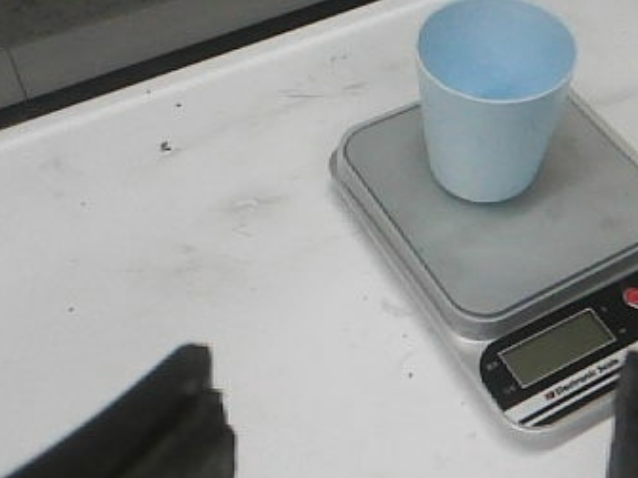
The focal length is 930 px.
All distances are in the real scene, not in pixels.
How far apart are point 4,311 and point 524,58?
28.6 centimetres

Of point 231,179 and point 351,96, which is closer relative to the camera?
point 231,179

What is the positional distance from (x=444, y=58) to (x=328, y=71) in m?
0.16

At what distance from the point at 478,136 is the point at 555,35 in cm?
6.1

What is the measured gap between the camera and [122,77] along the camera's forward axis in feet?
1.99

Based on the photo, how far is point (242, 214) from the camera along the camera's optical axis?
52.1 centimetres

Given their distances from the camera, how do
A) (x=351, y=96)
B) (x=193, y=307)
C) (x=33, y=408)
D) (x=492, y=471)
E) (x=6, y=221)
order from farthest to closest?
(x=351, y=96) > (x=6, y=221) > (x=193, y=307) > (x=33, y=408) > (x=492, y=471)

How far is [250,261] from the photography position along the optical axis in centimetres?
50.0

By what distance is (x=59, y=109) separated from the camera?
596 millimetres

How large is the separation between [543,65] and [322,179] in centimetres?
15.3

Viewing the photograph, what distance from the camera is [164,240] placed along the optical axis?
51.2cm

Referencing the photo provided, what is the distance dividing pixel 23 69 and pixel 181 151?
0.10 m

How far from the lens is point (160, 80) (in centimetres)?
59.2

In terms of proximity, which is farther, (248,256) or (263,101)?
(263,101)

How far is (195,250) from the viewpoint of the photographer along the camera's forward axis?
50.7 cm

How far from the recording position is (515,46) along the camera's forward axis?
1.458ft

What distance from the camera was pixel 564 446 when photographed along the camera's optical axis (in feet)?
1.38

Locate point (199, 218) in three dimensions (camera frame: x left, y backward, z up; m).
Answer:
(0.065, -0.521, 0.012)

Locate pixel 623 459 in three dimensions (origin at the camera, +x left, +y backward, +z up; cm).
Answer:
(-3.7, -11.1, -2.7)

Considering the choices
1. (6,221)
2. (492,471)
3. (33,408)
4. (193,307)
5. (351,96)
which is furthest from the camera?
(351,96)

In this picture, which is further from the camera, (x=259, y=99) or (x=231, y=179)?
(x=259, y=99)

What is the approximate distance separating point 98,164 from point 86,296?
92 mm

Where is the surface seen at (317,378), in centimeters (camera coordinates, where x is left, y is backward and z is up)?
(0.1, -45.3, -6.6)
